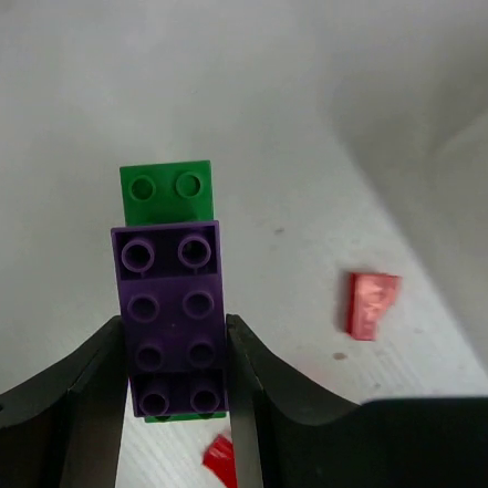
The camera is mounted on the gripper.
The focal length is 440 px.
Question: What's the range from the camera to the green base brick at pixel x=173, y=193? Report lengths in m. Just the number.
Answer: 0.147

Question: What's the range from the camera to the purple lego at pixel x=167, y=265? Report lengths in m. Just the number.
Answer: 0.136

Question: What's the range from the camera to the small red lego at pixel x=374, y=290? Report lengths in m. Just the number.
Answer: 0.204

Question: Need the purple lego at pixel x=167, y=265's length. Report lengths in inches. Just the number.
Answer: 2.4

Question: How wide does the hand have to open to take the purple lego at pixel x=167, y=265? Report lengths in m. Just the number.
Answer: 0.032

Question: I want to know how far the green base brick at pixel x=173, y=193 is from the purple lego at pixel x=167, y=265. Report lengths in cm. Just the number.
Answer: 2.7

